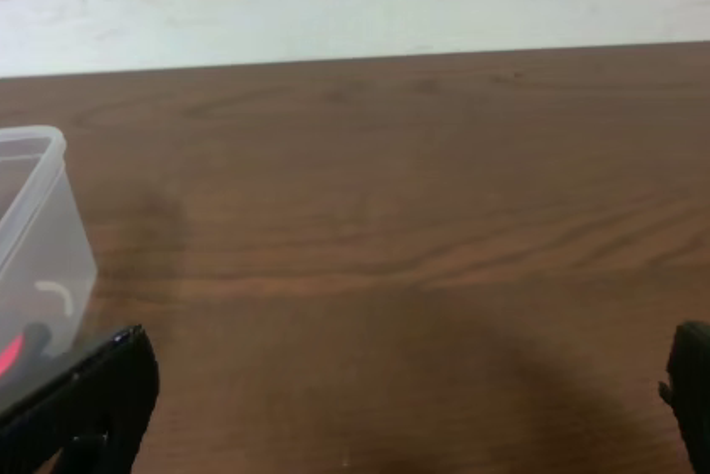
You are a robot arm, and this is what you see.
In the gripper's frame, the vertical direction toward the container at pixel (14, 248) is down.
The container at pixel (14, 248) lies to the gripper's left.
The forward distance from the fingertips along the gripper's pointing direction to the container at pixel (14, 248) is 12.1 centimetres.
